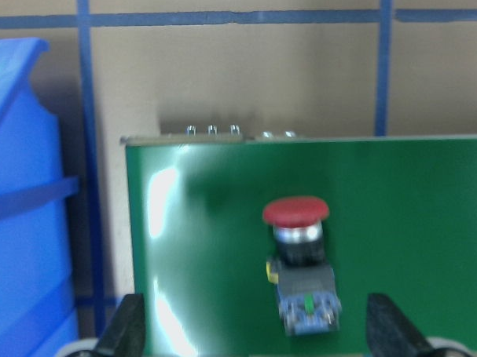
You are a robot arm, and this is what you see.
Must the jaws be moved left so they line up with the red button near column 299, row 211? Nope.
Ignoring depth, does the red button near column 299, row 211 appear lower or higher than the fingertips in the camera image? Higher.
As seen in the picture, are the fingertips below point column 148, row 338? Nope.
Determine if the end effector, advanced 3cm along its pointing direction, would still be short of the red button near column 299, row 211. Yep.
